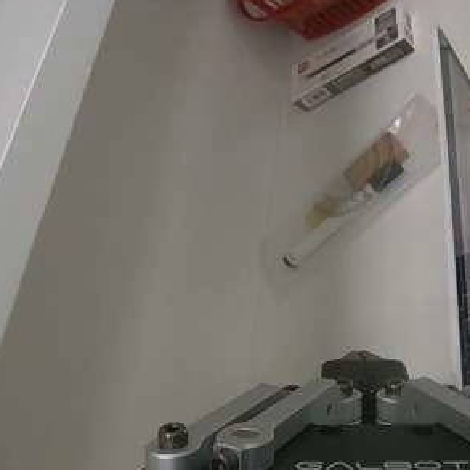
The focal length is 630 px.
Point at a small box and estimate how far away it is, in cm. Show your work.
Position in the image: (379, 40)
Opposite edges: (292, 91), (411, 22)
Span in pixels = √((411 − 292)² + (91 − 22)²) = 138 px
Physical span ≈ 15.1 cm
Depth = focal length × physical span ÷ span in pixels = 630 × 15.1 ÷ 138 = 68.9 cm
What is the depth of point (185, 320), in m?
0.539
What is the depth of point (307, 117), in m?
0.700
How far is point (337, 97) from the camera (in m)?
0.684
